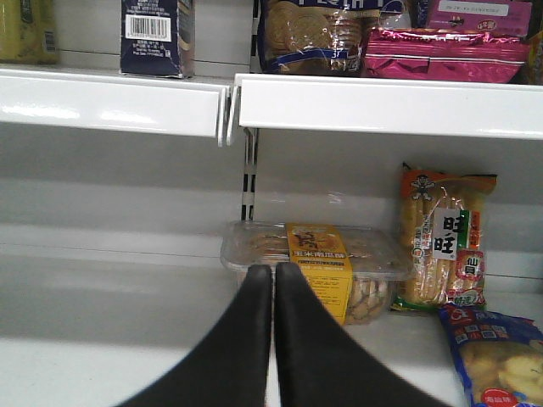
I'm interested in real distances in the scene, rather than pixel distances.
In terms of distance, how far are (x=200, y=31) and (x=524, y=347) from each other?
0.554 meters

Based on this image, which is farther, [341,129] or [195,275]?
[195,275]

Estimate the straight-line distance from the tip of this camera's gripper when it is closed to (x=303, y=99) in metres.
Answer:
0.153

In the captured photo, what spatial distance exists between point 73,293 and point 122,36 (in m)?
0.414

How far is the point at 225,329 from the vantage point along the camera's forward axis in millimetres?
82

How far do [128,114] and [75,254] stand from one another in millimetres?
477

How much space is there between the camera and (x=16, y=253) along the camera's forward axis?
0.668 m

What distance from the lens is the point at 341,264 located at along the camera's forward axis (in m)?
0.512

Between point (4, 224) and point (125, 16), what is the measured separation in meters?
0.508

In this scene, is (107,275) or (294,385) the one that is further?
(107,275)

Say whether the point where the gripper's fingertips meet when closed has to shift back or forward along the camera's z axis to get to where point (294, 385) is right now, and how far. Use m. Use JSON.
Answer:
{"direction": "back", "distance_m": 0.056}

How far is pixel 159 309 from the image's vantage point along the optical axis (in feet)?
1.825

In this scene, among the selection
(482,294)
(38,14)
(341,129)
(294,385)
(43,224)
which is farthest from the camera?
(43,224)

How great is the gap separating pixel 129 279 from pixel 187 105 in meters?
0.435

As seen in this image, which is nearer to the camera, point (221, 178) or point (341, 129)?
point (341, 129)

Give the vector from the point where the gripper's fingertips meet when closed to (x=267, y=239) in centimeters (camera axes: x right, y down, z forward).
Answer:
(-0.7, 3.7, 45.4)

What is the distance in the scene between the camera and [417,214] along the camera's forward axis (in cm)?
59.2

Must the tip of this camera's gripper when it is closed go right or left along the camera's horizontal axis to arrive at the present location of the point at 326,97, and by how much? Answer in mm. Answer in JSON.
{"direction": "right", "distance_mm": 32}

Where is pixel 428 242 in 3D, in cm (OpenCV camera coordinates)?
(21.5, 7.3, 58.5)

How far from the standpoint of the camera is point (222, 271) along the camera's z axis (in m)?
0.661

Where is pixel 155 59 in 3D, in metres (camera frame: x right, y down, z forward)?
(-0.084, -0.094, 0.304)

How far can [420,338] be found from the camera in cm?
53.6

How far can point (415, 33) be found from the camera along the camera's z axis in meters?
0.336

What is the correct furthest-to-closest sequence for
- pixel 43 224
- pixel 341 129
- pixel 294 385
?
pixel 43 224 → pixel 341 129 → pixel 294 385

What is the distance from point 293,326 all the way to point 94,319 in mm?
517

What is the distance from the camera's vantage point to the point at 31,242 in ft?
2.177

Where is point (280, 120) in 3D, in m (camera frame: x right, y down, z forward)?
(0.005, -0.041, 0.247)
